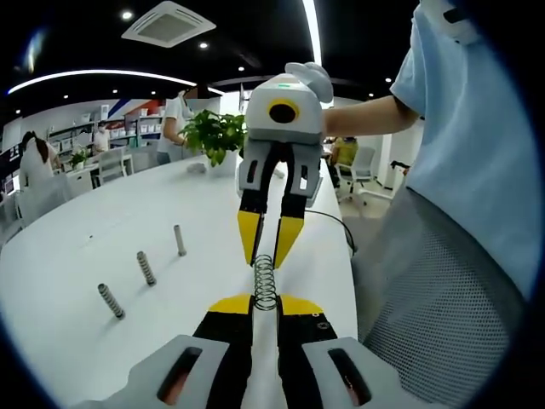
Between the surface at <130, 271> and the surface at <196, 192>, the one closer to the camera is the surface at <130, 271>.
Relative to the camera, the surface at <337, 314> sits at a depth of 7.8 inches.
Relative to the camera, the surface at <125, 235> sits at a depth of 12.8 inches.
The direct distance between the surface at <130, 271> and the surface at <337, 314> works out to 13.1 inches.
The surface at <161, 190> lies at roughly 24.8 inches from the camera.
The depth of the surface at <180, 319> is 6.9 inches.
